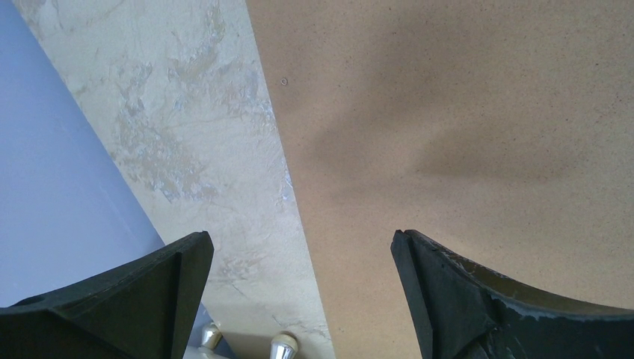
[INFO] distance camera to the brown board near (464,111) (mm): 151
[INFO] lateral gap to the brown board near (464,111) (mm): right: 75
